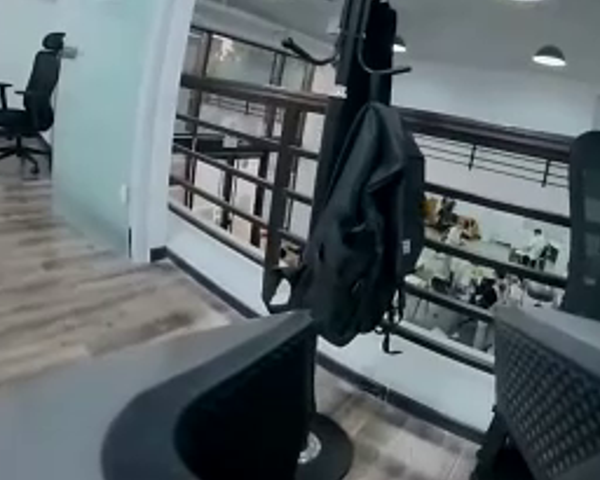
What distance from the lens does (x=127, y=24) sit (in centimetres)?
155.1

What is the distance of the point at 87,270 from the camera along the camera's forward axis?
5.797ft

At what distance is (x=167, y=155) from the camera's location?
177.9 cm

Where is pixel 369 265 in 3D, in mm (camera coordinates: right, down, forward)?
(111, 45, 589)

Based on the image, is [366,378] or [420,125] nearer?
[420,125]

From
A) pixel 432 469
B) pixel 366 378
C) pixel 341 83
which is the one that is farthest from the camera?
pixel 366 378

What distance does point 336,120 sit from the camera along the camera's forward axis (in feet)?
2.119

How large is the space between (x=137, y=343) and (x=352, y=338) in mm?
1031

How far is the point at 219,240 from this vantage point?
185.0 centimetres

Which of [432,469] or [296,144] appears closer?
[432,469]

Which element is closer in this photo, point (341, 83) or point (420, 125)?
point (341, 83)

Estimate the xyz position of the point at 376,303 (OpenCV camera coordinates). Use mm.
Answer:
(126, 112, 612)

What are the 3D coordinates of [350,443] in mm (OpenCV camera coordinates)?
(118, 605, 1028)

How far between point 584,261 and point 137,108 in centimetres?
183.3

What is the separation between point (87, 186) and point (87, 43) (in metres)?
0.781

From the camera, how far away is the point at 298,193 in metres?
1.423

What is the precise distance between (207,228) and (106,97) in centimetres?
85.3

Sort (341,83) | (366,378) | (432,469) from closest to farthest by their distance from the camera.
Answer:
(341,83) → (432,469) → (366,378)

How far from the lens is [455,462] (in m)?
0.938

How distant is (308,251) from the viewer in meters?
0.633

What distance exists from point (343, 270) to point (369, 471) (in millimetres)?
712

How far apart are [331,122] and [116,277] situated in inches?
59.79

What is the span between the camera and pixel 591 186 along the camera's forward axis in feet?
1.790
